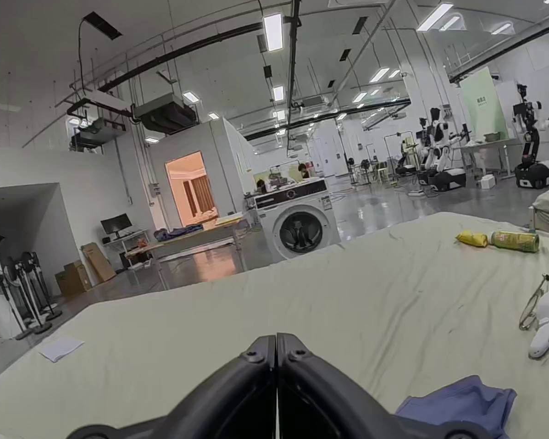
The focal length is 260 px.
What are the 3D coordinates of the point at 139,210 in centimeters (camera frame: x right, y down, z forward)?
(-352.8, -23.8, 625.6)

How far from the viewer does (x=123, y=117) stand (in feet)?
19.680

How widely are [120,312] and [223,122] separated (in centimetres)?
656.3

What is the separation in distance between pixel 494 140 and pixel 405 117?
13.629 feet

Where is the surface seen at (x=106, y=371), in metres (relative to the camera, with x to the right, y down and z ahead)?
(-0.464, 0.414, 0.539)

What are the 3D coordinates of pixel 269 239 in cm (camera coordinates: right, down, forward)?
(-4.1, 16.3, 209.8)

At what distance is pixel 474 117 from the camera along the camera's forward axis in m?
4.114

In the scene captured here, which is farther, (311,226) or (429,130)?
(429,130)

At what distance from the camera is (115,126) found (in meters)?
5.525

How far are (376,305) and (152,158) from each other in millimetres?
7443

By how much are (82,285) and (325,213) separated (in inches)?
197.00

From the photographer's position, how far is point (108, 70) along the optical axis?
5162 millimetres

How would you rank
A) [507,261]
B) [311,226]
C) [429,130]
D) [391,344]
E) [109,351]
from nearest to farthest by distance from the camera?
1. [391,344]
2. [507,261]
3. [109,351]
4. [311,226]
5. [429,130]

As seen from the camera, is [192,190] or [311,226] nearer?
[311,226]

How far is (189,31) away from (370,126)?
5.877 m

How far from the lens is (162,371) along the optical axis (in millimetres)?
524

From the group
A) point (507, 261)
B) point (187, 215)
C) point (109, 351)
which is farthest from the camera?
point (187, 215)

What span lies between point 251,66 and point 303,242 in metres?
7.780

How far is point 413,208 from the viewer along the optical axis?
378.9cm

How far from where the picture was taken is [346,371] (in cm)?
40.0

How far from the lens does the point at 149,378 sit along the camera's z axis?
1.642 feet

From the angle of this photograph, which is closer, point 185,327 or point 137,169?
point 185,327

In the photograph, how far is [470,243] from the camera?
0.678m
